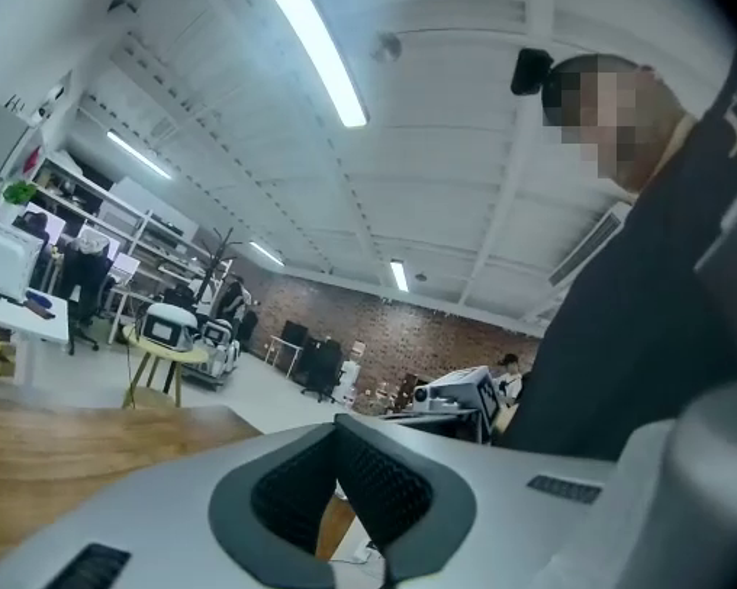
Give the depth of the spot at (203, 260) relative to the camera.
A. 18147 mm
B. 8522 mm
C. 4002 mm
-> C.
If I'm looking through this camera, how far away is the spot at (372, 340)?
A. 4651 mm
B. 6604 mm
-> A.
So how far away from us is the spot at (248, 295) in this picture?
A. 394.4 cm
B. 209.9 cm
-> A.
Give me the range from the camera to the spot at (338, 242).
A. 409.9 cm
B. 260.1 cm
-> A.
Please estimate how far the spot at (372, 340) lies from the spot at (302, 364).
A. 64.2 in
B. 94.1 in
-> A.
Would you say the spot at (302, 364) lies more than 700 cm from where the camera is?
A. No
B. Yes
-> A.
